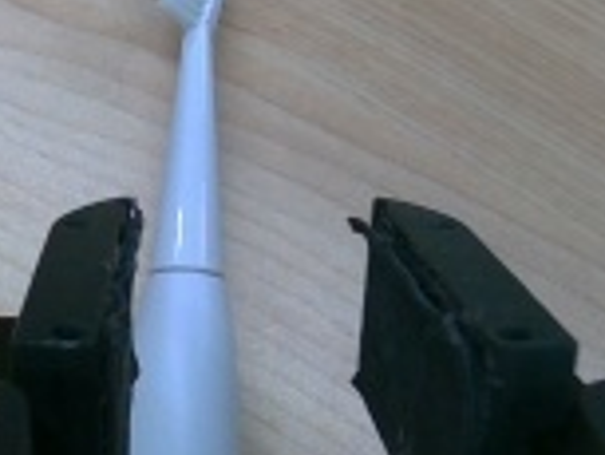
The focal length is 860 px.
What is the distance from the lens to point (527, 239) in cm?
20.0

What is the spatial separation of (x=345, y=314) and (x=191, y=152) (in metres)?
0.05

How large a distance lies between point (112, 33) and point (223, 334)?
79 millimetres

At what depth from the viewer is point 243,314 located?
0.620ft

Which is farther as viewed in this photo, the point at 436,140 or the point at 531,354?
the point at 436,140

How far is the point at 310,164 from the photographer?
20.0 cm

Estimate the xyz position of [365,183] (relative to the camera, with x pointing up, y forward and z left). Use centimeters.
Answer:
(1.0, 20.0, -1.4)

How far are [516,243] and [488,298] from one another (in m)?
0.12

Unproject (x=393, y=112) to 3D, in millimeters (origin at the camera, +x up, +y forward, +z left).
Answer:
(27, 205, -20)

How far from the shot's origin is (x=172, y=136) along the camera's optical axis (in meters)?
0.20

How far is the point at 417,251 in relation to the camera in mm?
91

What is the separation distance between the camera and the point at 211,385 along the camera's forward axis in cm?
17.3

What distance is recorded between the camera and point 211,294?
17.8 cm

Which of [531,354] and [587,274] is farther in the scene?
[587,274]

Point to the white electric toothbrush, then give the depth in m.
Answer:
[187, 334], 0.173 m

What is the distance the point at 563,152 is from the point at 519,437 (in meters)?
0.14

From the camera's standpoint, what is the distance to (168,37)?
0.20 metres

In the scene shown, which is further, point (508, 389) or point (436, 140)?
point (436, 140)
